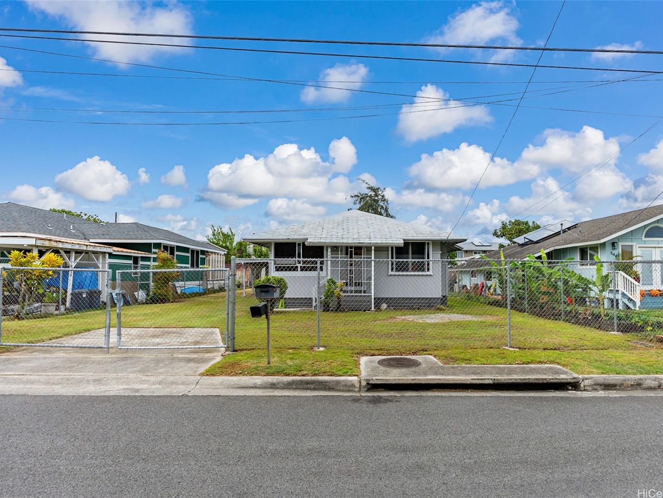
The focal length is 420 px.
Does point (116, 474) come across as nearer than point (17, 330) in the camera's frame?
Yes

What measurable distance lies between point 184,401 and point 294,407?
1506mm

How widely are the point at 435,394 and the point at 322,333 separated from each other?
5208 millimetres

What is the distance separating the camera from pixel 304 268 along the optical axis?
18178 mm

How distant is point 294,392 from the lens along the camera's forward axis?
20.0 ft

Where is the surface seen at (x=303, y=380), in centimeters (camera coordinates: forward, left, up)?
(635, 42, -197)

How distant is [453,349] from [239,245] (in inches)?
1397

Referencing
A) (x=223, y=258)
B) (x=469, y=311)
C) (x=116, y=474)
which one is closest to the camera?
(x=116, y=474)

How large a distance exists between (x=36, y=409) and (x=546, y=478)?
18.8ft

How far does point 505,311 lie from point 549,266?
2.72 m

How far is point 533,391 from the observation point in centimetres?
617

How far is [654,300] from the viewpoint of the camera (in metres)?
17.3

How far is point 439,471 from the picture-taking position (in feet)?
11.8

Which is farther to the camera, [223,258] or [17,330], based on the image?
[223,258]

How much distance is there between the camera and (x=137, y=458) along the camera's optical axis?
3841 mm

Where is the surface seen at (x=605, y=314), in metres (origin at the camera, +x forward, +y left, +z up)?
(13.47, -8.77, -2.10)

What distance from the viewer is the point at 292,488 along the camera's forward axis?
10.8 feet

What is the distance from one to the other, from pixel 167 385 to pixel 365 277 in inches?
485

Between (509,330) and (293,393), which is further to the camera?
(509,330)

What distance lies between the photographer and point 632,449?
4.03m

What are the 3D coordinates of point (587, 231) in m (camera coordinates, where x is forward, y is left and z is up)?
(22.25, -13.52, 0.89)

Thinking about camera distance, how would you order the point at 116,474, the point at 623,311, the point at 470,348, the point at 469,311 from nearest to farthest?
the point at 116,474
the point at 470,348
the point at 623,311
the point at 469,311

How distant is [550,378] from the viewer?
251 inches
